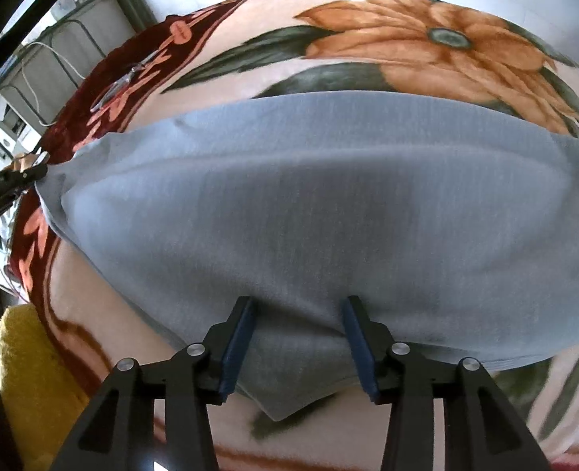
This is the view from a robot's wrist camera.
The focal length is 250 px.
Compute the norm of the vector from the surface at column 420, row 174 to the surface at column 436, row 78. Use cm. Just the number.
15.2

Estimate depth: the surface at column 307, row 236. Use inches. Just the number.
4.9

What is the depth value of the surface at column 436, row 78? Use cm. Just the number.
17.2

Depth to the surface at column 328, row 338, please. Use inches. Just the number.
4.5

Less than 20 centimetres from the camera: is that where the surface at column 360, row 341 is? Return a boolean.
true

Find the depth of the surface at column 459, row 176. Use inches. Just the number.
4.4

